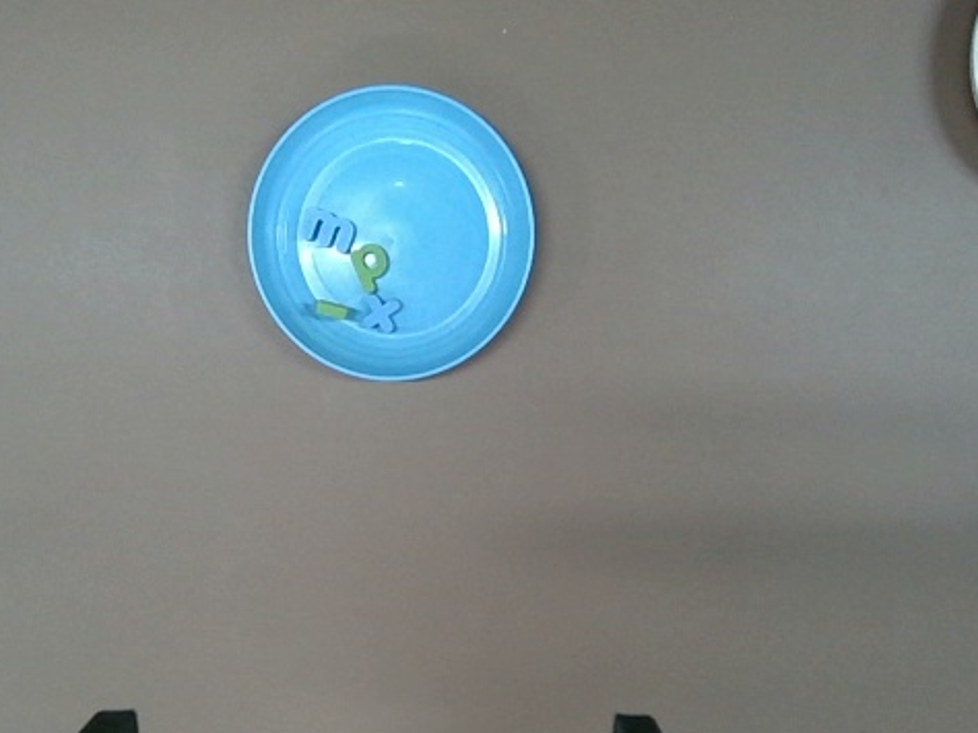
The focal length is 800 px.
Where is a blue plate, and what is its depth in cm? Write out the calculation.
Location: (388, 209)
Opposite edges: (390, 87), (390, 378)
Size in the image = 378 - 87 = 291 px
True size ~ 19.7 cm
Depth = focal length * true size / size in the image = 800 * 19.7 / 291 = 54.2 cm
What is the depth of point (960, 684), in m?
0.617
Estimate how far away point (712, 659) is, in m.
0.620
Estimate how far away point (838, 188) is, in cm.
56.0
